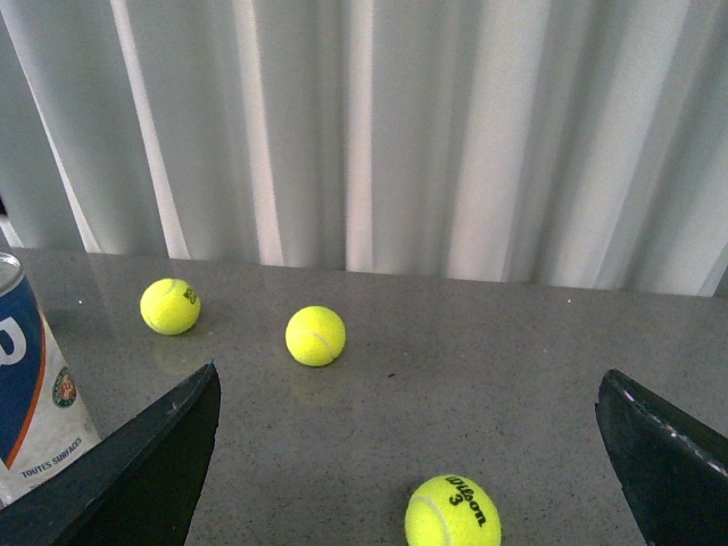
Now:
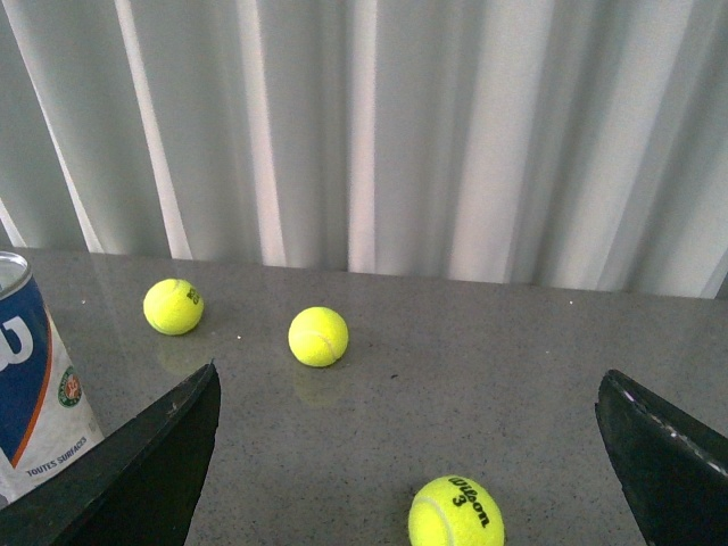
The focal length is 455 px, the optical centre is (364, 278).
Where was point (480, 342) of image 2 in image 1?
[478, 341]
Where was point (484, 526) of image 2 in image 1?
[480, 525]
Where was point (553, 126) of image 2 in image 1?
[550, 124]
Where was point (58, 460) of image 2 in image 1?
[53, 461]
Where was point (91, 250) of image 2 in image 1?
[88, 251]
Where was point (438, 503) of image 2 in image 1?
[435, 502]
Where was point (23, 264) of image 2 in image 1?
[15, 264]
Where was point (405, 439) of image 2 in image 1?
[402, 438]
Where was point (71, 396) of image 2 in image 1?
[65, 397]
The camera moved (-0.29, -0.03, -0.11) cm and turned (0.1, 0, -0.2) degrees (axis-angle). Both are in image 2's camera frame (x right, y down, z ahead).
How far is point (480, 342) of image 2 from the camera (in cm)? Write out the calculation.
Same point in image 1: (478, 341)
Lens distortion: small
With the camera's turn undone = (478, 341) rotated by (-0.1, 0, 0.2) degrees = (478, 342)
Disparity in x = 478 - 480 = -2 px, too small to triangulate
Depth by eye ≈ 56.2 cm
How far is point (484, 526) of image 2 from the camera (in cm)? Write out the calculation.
Same point in image 1: (480, 525)
Lens distortion: small
With the camera's turn undone = (480, 525) rotated by (-0.1, 0, 0.2) degrees = (479, 526)
Disparity in x = 479 - 484 = -5 px, too small to triangulate
Depth by eye ≈ 29.5 cm
